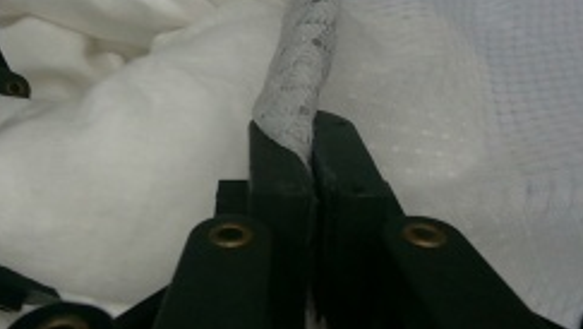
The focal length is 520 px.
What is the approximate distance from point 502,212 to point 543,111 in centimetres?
5.8

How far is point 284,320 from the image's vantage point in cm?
8.5

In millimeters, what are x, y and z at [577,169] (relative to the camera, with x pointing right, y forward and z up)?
(130, 250, -2)

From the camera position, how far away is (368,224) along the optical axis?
0.262 feet

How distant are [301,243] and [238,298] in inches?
0.87

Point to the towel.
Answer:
[106, 159]

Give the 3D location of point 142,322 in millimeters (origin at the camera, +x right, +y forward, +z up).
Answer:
(-19, 67, -20)

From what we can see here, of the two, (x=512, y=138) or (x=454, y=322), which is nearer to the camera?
(x=454, y=322)

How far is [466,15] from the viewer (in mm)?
274

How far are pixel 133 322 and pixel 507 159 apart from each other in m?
0.22

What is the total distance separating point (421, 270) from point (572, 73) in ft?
0.80

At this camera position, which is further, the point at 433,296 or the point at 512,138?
the point at 512,138

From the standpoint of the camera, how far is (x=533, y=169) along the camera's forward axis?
0.25 m

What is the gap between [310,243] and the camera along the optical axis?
84 millimetres

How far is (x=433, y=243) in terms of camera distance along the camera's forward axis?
0.244 ft

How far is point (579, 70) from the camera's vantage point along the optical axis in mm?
270

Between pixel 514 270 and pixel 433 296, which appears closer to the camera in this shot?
pixel 433 296

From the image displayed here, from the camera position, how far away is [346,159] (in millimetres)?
90
